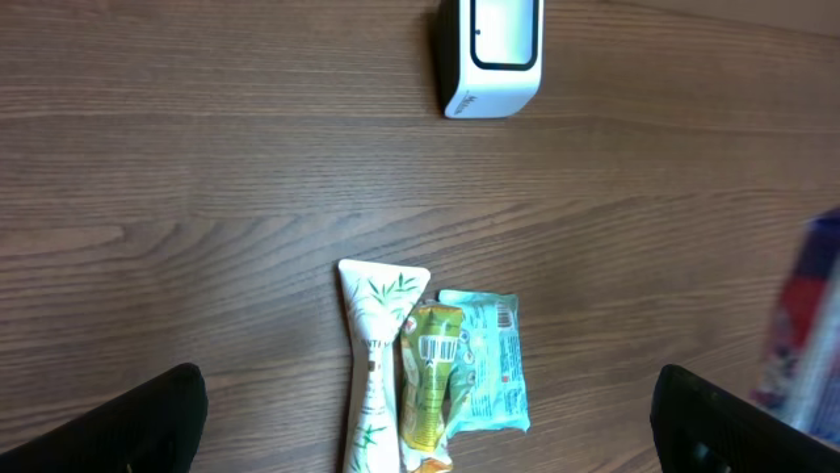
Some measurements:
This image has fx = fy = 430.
the barcode at (439,347) approach-axis distance ahead of gripper - 19.8 centimeters
offset from gripper axis to the green packet at (488,393) - 5.9 centimeters right, 21.2 centimeters down
the barcode at (439,347) left-right relation to gripper - right
approach-axis distance from the jaw tips to the white Pantene tube - 23.8 centimeters
